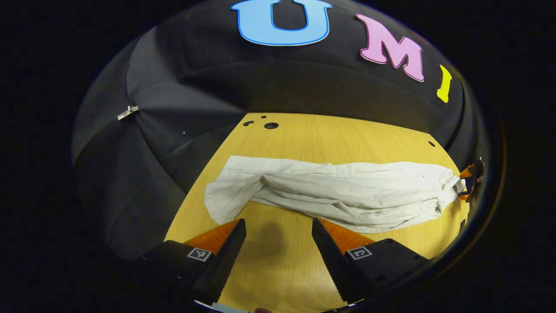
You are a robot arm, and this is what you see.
depth of the spot at [256, 82]
A: 45 cm
B: 75 cm
Answer: A
depth of the spot at [354, 119]
A: 55 cm
B: 517 cm
C: 117 cm
D: 246 cm
Answer: A
depth of the pale trousers seen at [339, 193]
A: 13 cm
B: 24 cm
Answer: B
